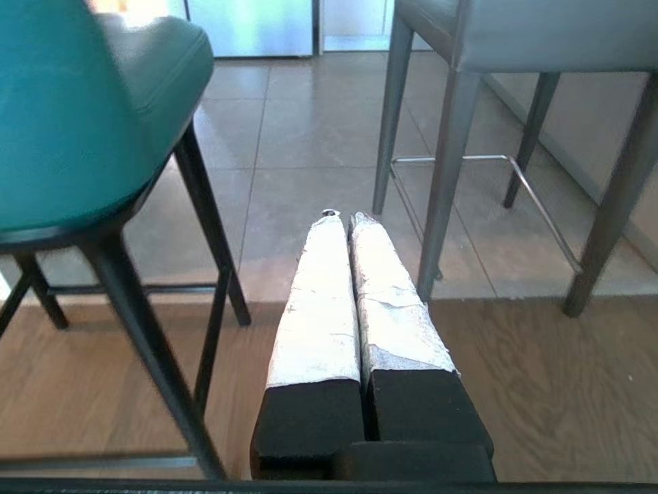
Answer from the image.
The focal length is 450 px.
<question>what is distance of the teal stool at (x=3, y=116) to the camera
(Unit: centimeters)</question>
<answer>25.2 centimeters.</answer>
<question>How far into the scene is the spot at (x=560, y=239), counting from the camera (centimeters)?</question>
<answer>98.8 centimeters.</answer>
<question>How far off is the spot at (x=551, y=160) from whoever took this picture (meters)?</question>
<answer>1.518 meters.</answer>
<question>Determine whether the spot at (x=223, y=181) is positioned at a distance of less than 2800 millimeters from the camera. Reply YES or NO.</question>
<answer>YES.</answer>
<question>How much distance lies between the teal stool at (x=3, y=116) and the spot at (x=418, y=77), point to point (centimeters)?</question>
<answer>212.0 centimeters.</answer>
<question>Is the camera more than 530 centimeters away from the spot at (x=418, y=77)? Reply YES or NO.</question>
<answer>NO.</answer>
